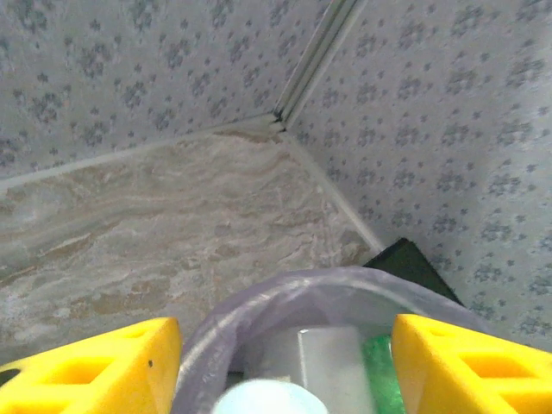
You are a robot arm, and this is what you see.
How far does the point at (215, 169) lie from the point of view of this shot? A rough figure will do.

24 in

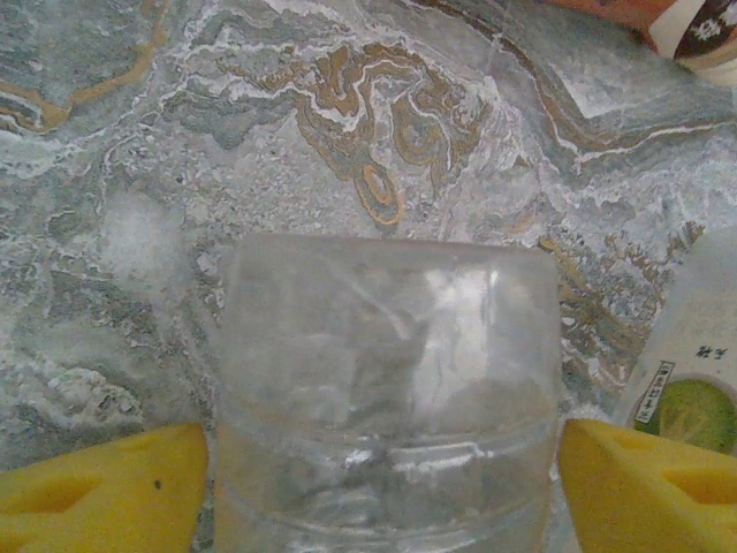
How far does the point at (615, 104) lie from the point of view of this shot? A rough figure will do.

6 in

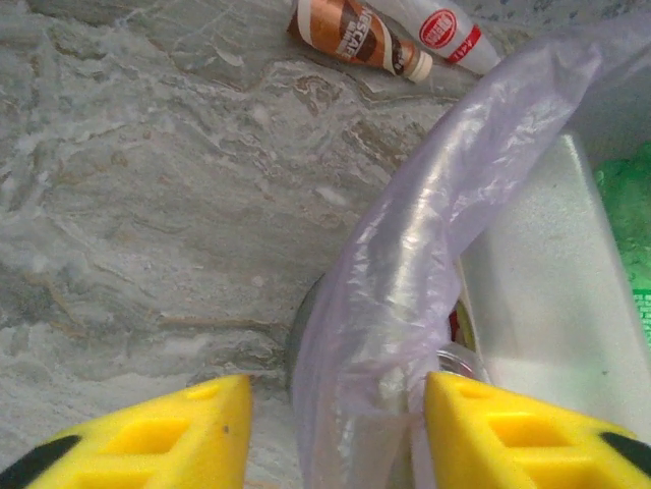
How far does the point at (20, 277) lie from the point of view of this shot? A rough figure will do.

12 in

